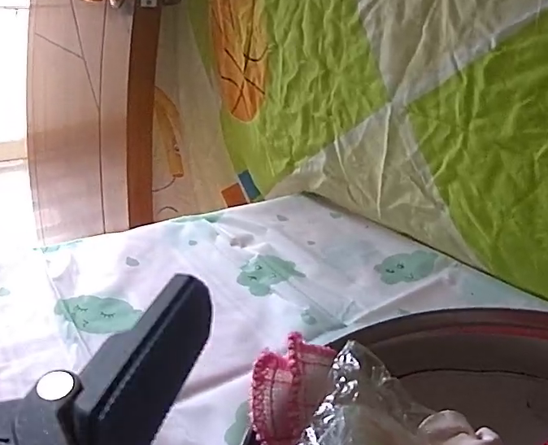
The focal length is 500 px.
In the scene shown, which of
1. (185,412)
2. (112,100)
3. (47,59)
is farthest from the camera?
(47,59)

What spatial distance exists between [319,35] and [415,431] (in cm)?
37.7

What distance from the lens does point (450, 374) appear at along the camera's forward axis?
28.1cm

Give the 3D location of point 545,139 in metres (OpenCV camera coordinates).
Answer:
(0.192, -0.056, 0.313)

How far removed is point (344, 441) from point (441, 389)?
12.8 cm

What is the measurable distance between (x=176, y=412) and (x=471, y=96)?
0.304m

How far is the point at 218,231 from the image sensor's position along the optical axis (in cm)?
47.5

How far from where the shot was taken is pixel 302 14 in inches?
18.55

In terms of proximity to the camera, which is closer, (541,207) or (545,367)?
(545,367)

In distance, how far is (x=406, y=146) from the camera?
415mm

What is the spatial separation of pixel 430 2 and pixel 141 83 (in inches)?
18.49

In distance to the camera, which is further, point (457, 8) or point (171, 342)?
point (457, 8)

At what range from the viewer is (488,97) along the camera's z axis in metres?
0.339

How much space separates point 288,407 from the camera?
191mm

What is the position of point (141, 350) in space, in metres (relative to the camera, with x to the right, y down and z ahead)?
(-0.027, 0.025, 0.093)

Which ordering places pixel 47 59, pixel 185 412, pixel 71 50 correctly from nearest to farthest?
pixel 185 412
pixel 71 50
pixel 47 59

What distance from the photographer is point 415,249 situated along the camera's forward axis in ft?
1.508

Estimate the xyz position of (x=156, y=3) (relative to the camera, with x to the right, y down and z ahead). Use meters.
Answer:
(-0.182, -0.298, 0.651)

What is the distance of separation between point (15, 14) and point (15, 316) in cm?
295.2

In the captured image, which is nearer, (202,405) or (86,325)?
(202,405)

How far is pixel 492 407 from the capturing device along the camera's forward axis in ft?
0.871

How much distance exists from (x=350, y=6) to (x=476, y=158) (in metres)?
0.184

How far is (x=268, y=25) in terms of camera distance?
20.28 inches
